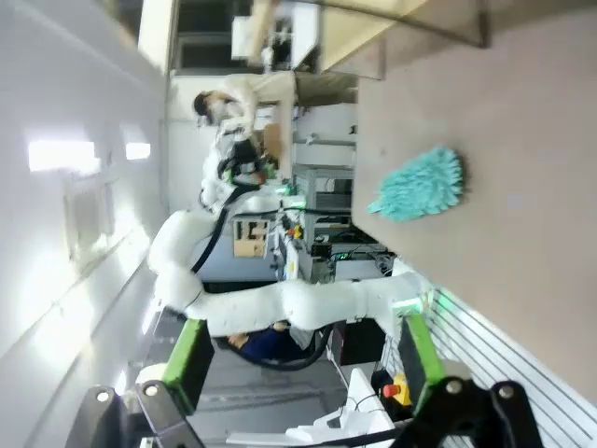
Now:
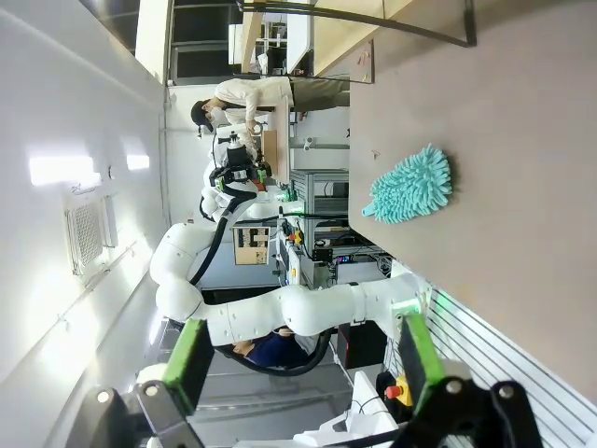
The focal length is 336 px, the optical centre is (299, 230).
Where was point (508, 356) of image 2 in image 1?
[508, 358]
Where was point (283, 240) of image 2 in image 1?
[282, 234]
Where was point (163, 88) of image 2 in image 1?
[166, 78]
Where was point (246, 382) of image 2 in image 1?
[238, 374]
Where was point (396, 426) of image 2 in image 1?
[393, 424]
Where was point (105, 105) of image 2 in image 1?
[108, 93]
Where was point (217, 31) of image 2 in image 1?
[221, 22]
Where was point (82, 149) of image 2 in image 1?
[82, 136]
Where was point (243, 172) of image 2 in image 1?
[251, 164]
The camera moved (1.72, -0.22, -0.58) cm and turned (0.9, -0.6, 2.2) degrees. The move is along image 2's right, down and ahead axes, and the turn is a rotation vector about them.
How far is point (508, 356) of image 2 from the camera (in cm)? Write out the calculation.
In image 1: (508, 358)
Lens distortion: too large to triangulate
Estimated depth ≈ 55.4 cm
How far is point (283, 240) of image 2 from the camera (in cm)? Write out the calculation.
In image 1: (282, 234)
Lens distortion: small
With the camera's turn undone = (282, 234) rotated by (-0.9, 0.6, -2.2) degrees = (286, 240)
Parallax in x = 286 − 283 = 3 px, too small to triangulate
Estimated depth ≈ 311.9 cm
